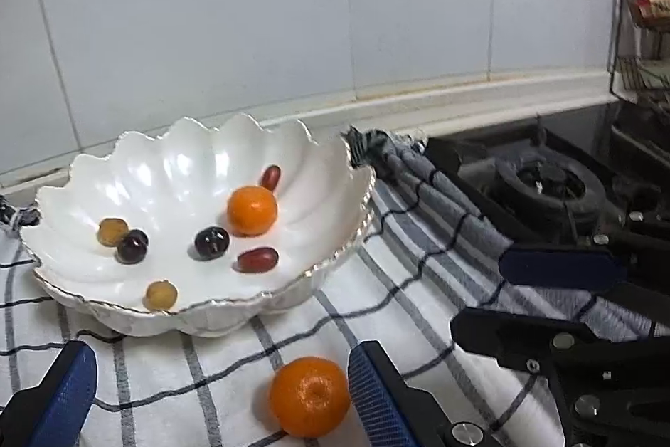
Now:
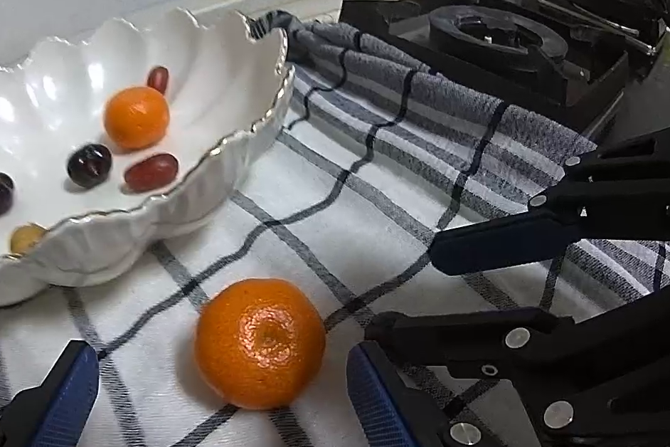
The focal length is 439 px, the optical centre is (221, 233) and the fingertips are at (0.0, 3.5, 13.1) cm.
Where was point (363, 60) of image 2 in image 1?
[432, 195]
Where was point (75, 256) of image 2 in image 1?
[207, 321]
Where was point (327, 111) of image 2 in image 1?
[396, 233]
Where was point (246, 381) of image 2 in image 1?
[295, 418]
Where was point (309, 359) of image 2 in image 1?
[337, 413]
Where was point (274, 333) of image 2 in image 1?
[319, 392]
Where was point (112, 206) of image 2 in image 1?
[235, 292]
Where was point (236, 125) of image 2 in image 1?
[325, 240]
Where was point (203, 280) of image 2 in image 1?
[281, 347]
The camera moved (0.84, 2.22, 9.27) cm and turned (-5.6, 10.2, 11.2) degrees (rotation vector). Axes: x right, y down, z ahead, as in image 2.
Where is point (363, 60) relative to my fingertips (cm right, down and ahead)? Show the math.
In image 1: (432, 195)
Lens distortion: too large to triangulate
Estimated depth ≈ 27.0 cm
Right of the camera ≈ 9.6 cm
Down from the camera ≈ -11.7 cm
Offset = (right, down, depth) - fingertips = (9.6, -11.7, 27.0) - (0.0, 3.5, 13.1) = (9.6, -15.2, 13.9) cm
Would the fingertips close on that exact spot? no
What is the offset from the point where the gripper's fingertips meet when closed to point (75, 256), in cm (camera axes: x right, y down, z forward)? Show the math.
In image 1: (207, 321)
Lens distortion: too large to triangulate
Estimated depth ≈ 15.1 cm
Right of the camera ≈ -5.3 cm
Down from the camera ≈ 0.8 cm
Offset = (right, down, depth) - fingertips = (-5.3, 0.8, 15.1) - (0.0, 3.5, 13.1) = (-5.3, -2.7, 2.0) cm
Would the fingertips close on that exact spot? no
